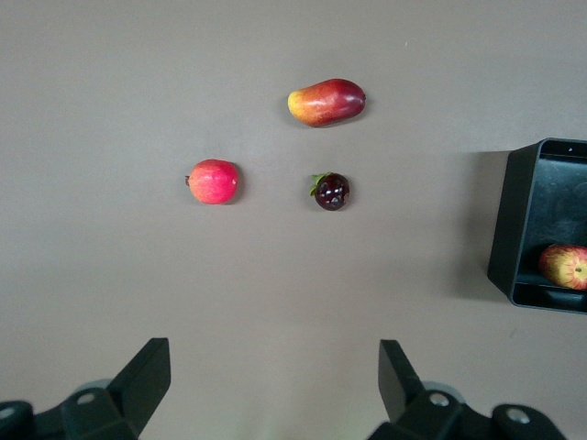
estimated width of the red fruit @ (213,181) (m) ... 0.08
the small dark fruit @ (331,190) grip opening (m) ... 0.06
